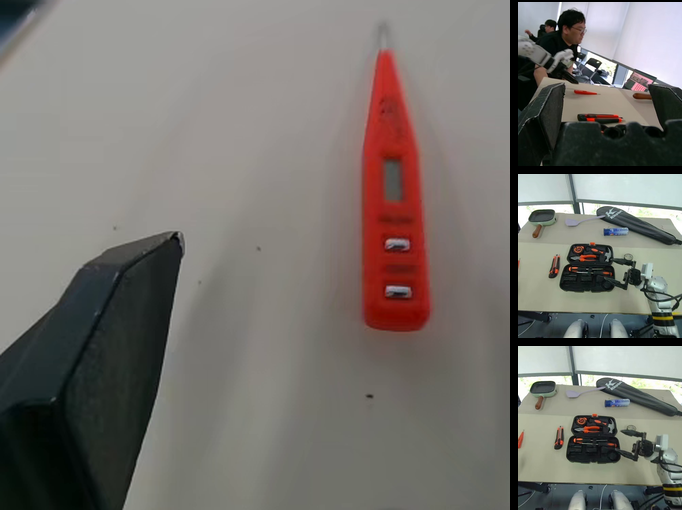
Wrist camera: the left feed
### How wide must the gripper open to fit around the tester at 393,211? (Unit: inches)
0.7

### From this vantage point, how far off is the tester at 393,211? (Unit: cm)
14.7

